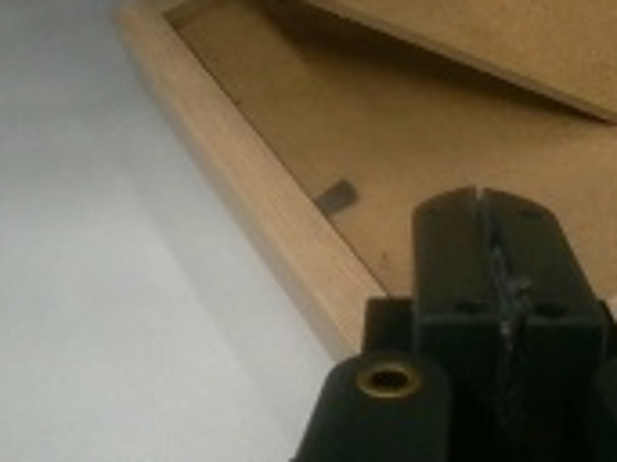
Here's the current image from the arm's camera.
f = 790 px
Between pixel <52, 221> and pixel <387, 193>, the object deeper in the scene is pixel <52, 221>.
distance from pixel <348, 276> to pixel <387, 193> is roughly 2.0 cm
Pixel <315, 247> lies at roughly 12.2 cm from the camera.
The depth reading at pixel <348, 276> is 11.6 cm.
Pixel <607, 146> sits 12.6 cm from the camera.
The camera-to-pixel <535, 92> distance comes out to 13.7 cm.
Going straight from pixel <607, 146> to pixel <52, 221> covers 11.5 cm.
